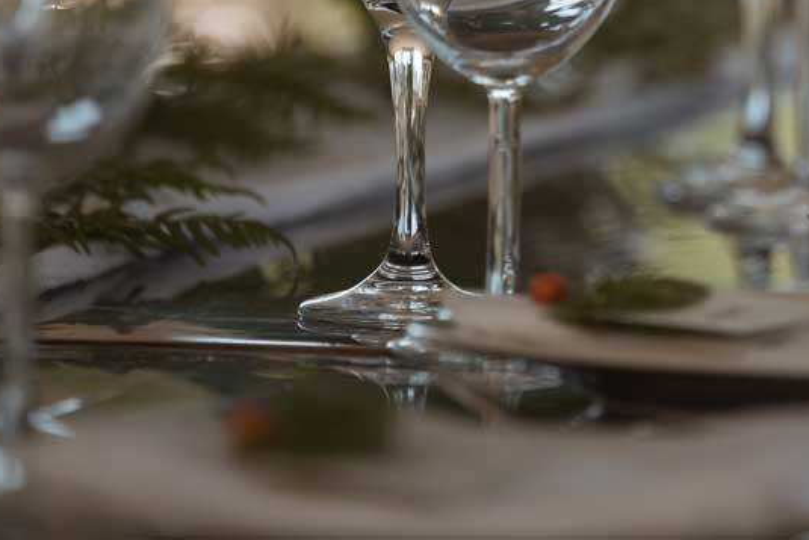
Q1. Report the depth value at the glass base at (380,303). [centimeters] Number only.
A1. 98.7

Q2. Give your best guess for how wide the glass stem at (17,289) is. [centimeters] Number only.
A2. 0.8

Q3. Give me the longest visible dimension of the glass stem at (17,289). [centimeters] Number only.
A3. 7.2

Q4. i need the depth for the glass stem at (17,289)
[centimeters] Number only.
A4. 80.1

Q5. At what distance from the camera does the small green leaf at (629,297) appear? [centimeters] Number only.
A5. 87.2

